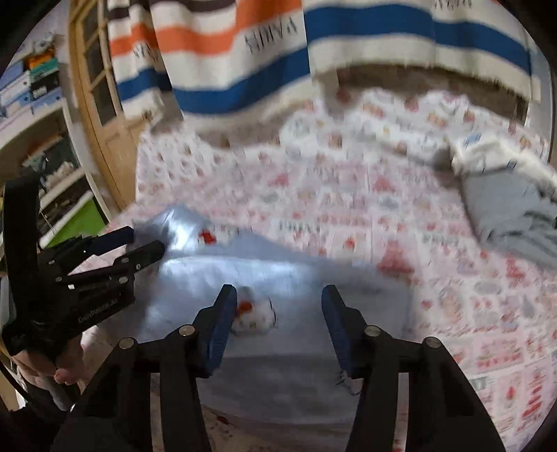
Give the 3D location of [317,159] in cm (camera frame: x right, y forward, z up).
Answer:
(7.6, 41.5, 15.3)

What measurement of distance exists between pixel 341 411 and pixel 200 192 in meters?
0.403

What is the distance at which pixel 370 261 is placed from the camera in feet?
0.650

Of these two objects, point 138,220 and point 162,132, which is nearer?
point 138,220

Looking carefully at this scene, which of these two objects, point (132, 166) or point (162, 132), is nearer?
point (162, 132)

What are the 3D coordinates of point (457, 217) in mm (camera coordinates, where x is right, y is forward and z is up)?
(249, 222, 24)

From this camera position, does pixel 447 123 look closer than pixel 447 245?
No

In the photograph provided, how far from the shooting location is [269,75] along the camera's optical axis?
0.285 meters

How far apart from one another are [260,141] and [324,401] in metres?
0.460

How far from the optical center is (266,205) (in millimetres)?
308

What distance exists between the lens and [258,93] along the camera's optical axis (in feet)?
0.994

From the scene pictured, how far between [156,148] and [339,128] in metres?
0.500

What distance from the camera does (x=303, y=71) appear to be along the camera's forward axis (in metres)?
0.302

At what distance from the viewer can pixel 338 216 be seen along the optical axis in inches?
10.35

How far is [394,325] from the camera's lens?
0.456ft

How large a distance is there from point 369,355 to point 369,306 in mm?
95

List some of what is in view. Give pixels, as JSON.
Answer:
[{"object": "pants", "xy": [251, 275]}]

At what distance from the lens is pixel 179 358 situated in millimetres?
59
